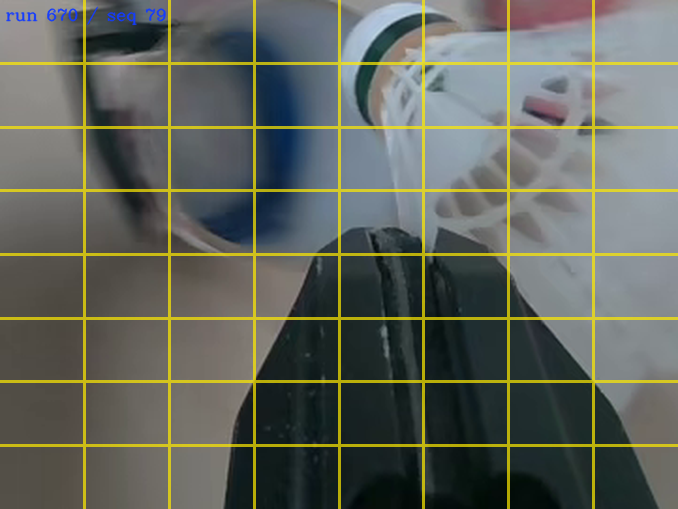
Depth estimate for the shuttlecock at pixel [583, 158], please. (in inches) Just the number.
5.2
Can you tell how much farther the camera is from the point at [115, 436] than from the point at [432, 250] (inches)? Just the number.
5.7
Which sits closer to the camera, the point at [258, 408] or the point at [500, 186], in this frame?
point at [258, 408]
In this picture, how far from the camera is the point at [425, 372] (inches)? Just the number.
2.6
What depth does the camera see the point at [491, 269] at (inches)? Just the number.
3.0
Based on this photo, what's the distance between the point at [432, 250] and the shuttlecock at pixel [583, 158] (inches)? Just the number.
2.3
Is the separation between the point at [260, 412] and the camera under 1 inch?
nope
